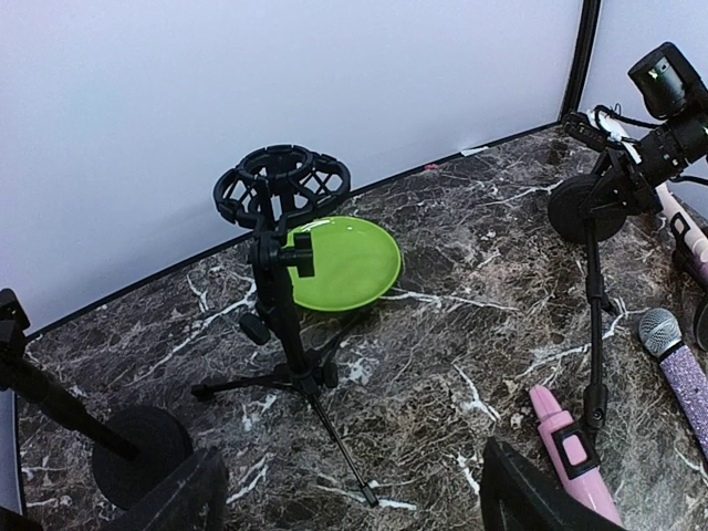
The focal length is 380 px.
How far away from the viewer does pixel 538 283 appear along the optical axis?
1.371 ft

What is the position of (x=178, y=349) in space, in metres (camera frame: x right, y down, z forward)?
(-0.182, 0.090, 0.384)

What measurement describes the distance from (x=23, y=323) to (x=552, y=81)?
0.92 metres

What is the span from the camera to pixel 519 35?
1.812ft

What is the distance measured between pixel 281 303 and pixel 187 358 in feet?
0.70

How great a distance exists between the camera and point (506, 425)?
0.31m

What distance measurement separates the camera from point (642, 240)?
458mm

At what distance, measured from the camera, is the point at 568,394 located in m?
0.32

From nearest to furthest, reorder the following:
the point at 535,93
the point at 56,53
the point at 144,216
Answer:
the point at 56,53 → the point at 144,216 → the point at 535,93

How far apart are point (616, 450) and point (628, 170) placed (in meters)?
0.29

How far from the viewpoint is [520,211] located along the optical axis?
0.51 metres

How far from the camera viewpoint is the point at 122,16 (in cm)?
27.6

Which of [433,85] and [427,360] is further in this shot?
[433,85]

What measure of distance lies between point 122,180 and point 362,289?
31.1cm

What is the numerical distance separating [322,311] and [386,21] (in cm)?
38.1

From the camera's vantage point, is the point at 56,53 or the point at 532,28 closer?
the point at 56,53

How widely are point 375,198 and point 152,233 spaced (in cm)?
31.5

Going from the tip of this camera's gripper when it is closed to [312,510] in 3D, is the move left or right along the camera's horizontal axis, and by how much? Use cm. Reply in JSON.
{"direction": "left", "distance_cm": 2.9}

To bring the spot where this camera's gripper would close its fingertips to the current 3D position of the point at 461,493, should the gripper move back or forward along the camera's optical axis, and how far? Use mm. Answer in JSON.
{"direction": "forward", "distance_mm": 176}

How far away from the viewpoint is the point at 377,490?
278 mm

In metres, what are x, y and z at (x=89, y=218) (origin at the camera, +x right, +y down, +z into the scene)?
(-0.312, -0.060, 0.389)

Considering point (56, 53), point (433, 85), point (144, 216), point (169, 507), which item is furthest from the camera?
point (433, 85)

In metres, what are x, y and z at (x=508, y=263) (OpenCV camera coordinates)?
(0.204, -0.004, 0.444)

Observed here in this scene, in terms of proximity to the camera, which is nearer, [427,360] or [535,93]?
[427,360]

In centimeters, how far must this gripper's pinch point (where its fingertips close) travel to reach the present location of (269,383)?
24.9

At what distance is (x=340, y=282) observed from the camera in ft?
1.42

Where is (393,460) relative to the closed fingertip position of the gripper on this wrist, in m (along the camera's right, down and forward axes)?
(0.039, 0.112, 0.203)
